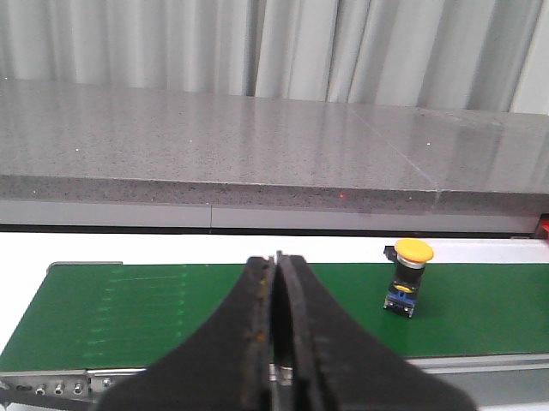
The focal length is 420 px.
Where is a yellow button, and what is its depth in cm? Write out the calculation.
Pixel: (414, 250)
Edges: (395, 250), (432, 250)
Apparent size = 432 − 395 = 37 px
Actual size ≈ 3.8 cm
Depth = focal length × actual size / apparent size = 420 × 3.8 / 37 = 43.1 cm
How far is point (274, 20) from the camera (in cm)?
114.8
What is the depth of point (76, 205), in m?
0.645
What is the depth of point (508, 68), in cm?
128.0
